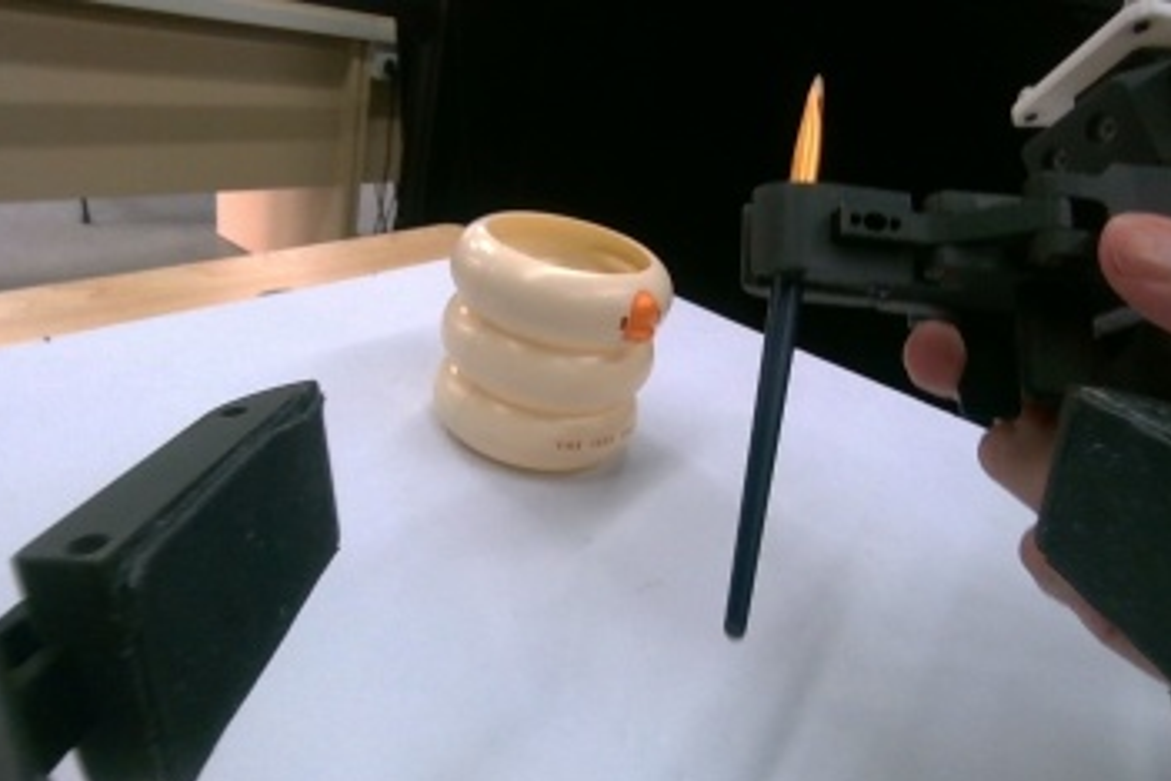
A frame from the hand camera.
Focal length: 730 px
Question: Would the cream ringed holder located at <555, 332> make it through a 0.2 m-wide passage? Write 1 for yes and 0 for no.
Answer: 1

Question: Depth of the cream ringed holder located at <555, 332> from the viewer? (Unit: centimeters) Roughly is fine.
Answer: 30 cm

